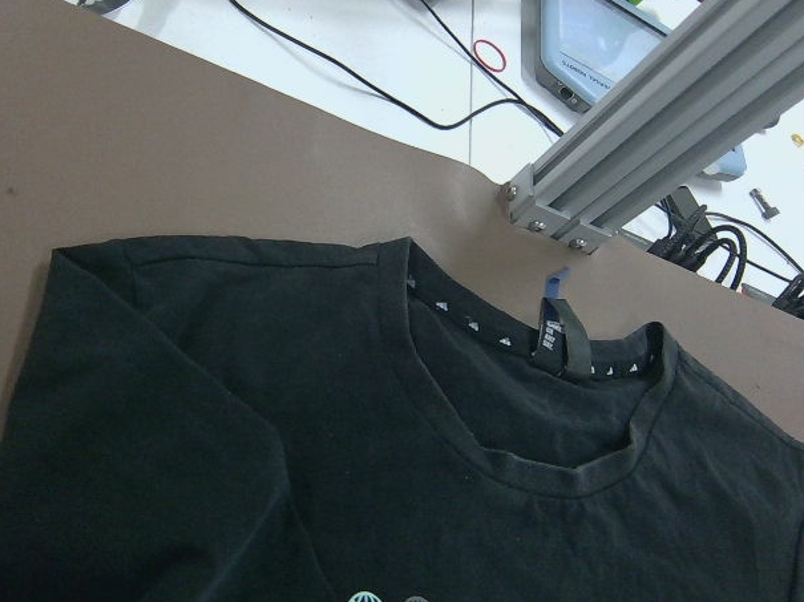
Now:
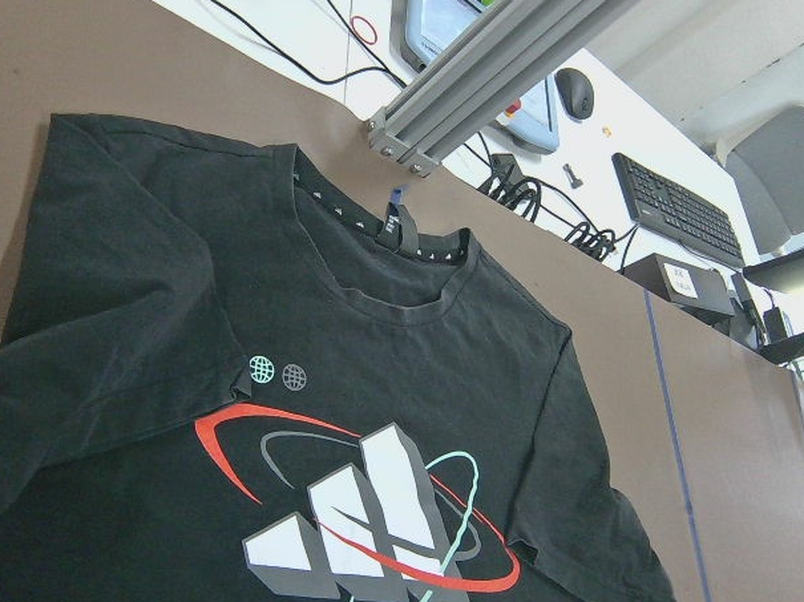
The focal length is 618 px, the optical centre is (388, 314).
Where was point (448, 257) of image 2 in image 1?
[633, 368]
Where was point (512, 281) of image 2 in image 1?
[726, 391]
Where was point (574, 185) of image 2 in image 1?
[767, 215]
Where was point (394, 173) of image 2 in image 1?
[546, 253]
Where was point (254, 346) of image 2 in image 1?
[353, 577]
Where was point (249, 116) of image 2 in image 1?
[342, 204]
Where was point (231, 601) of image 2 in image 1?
out of view
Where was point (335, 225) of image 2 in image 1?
[469, 349]
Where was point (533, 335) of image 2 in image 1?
[766, 472]
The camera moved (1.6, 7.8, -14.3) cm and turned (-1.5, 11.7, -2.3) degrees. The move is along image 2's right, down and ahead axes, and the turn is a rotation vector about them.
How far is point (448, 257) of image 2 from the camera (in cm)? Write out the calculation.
Match in image 1: (633, 368)
Lens distortion: small
With the camera's turn undone = (633, 368) rotated by (1.5, -11.7, 2.3) degrees = (494, 356)
Parallax in y = 356 - 257 = 99 px
Pixels from centre = 356 - 314 = 42 px
Depth = (focal length * move down - pixels from centre * move ahead) / parallax = (618 * 7.8 - 42 * (-14.3)) / 99 = (4820.4 - (-600.6)) / 99 = 5421 / 99 = 54.8 cm
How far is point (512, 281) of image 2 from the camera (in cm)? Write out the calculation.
Match in image 1: (726, 391)
Lens distortion: small
With the camera's turn undone = (726, 391) rotated by (1.5, -11.7, 2.3) degrees = (573, 379)
Parallax in y = 379 - 281 = 98 px
Pixels from centre = 379 - 314 = 65 px
Depth = (focal length * move down - pixels from centre * move ahead) / parallax = (618 * 7.8 - 65 * (-14.3)) / 98 = (4820.4 - (-929.5)) / 98 = 5749.9 / 98 = 58.7 cm
